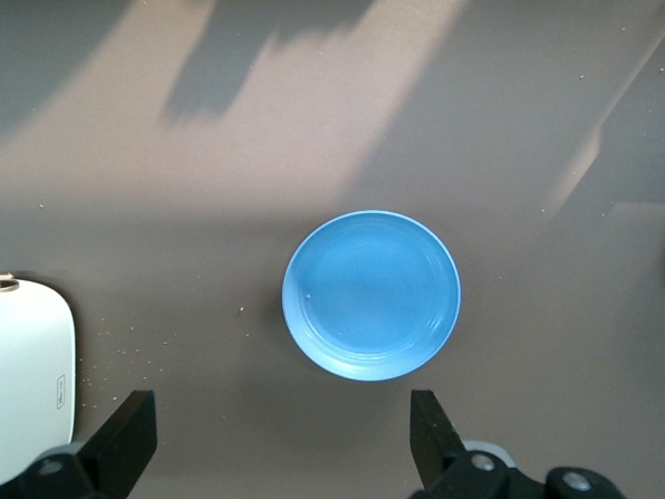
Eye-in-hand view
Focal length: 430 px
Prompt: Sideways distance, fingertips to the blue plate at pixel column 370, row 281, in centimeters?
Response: Estimate: 7.8 centimeters to the right.

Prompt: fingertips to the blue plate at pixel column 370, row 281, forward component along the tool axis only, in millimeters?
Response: Around 335 millimeters forward.

